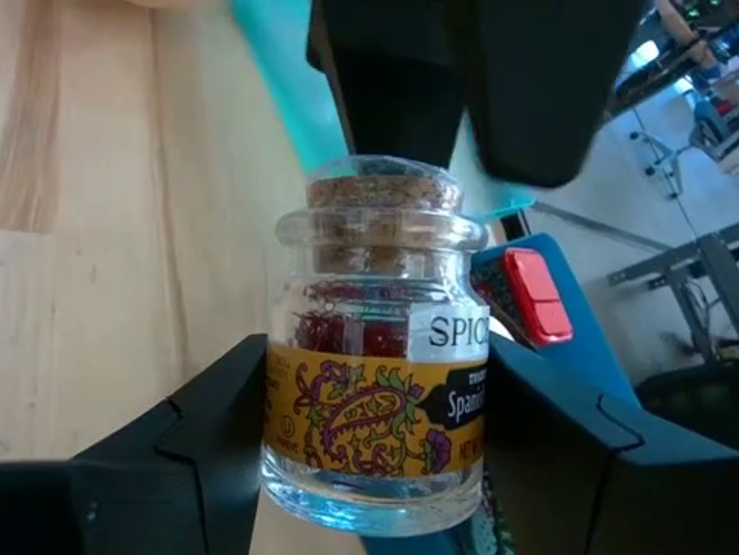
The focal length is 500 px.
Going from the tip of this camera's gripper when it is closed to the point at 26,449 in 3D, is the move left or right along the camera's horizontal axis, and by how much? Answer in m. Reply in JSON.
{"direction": "left", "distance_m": 0.138}

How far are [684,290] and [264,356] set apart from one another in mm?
3250

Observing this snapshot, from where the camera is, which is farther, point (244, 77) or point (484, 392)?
point (244, 77)

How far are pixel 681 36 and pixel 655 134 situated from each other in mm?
1386

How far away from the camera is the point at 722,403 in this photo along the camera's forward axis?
7.318 ft

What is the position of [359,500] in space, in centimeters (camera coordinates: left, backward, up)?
(0.2, -7.8, -3.5)

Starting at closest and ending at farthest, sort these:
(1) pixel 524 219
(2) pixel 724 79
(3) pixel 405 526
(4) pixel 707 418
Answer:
1. (3) pixel 405 526
2. (1) pixel 524 219
3. (4) pixel 707 418
4. (2) pixel 724 79

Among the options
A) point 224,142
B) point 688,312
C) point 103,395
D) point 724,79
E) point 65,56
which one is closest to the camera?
point 103,395

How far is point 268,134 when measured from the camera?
1.147ft

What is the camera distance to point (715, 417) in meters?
2.246

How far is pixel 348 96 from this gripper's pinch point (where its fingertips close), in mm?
64

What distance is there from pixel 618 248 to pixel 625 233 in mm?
272

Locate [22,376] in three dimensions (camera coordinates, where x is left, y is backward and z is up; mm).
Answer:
(144, -196, -41)

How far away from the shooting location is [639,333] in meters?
2.870

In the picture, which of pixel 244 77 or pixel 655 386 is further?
pixel 655 386

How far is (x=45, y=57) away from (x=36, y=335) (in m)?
0.157

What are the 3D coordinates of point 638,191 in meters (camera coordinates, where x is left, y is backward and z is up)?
(-2.012, -3.910, 0.644)

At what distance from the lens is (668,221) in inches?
162.21

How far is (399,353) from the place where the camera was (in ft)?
0.255

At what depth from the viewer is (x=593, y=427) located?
2.63 inches

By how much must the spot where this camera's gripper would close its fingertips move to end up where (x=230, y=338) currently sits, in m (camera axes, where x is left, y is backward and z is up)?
(0.078, -0.159, -0.015)

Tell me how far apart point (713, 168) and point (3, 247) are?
509.7 centimetres

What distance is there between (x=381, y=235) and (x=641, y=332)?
320.5 centimetres

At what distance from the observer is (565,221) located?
2.859 metres

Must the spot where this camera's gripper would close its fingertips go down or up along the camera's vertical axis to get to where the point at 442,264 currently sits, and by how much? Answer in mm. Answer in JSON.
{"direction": "up", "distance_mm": 20}

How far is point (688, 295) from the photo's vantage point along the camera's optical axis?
283.7cm

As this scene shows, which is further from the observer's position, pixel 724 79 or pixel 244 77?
pixel 724 79
